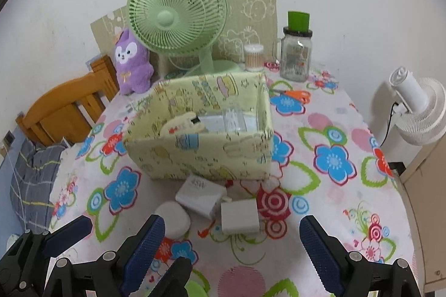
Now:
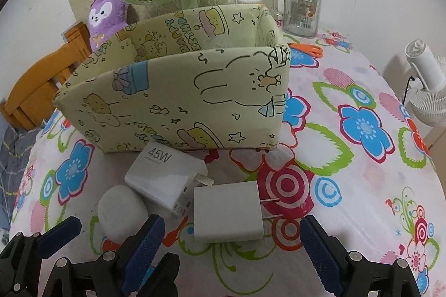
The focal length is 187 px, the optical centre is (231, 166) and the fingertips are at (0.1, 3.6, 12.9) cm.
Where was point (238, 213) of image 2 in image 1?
[245, 216]
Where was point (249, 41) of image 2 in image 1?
[253, 99]
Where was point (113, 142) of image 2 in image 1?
[162, 173]
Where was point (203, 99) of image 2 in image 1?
[227, 155]
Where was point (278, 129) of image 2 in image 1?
[268, 169]
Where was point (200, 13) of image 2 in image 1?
[217, 79]
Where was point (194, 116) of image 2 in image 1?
[221, 163]
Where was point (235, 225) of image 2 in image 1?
[244, 223]
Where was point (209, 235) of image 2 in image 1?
[230, 230]
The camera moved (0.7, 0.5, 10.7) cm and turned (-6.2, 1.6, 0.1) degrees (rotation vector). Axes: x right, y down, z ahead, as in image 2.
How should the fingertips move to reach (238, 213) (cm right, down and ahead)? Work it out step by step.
In image 1: (245, 216)
Lens distortion: small
Without the rotation = (245, 216) rotated by (6.2, -1.6, -0.1) degrees = (240, 195)
Disparity in y = 195 - 213 = -18 px
Pixels from centre = 195 - 166 = 29 px
Depth = (focal length × move down - pixels from centre × move ahead) / disparity = (187 × 0.5 - 29 × 10.7) / (-18) = (93.5 - 310.3) / (-18) = -216.8 / (-18) = 12.0 cm
Right of the camera = (x - centre x) × depth / focal length = (238 - 231) × 12.0 / 187 = 0.4 cm
Down from the camera = (y - centre y) × depth / focal length = (213 - 166) × 12.0 / 187 = 3.0 cm
Offset = (right, down, depth) - fingertips = (0.4, 3.0, 12.0) - (0.1, 3.6, 12.9) = (0.3, -0.6, -0.9) cm
Between the fingers? yes
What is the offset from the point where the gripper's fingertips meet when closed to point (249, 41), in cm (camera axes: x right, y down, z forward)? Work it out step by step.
In image 1: (253, 99)
Lens distortion: too large to triangulate
Depth ≈ 19.4 cm
Right of the camera ≈ 2.3 cm
Down from the camera ≈ -15.6 cm
Offset = (right, down, depth) - fingertips = (2.3, -15.6, 19.4) - (0.1, 3.6, 12.9) = (2.2, -19.2, 6.5) cm
Between the fingers? no
